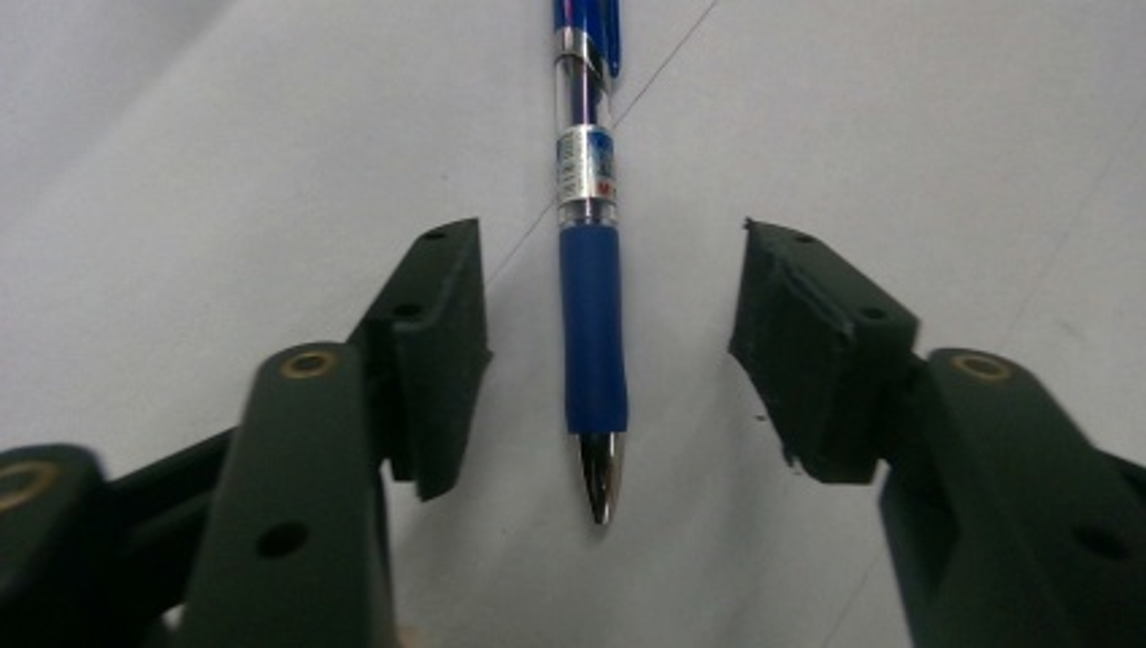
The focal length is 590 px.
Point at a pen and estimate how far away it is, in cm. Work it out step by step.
Location: (595, 355)
Edge pixels: (561, 262), (618, 261)
Apparent span = sqrt((618 - 561)**2 + (262 - 261)**2) = 57 px
Actual span ~ 1.1 cm
Depth = focal length * actual span / apparent span = 590 * 1.1 / 57 = 11.4 cm
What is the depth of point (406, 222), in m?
0.12
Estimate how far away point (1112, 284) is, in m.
0.12
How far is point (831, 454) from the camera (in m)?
0.08
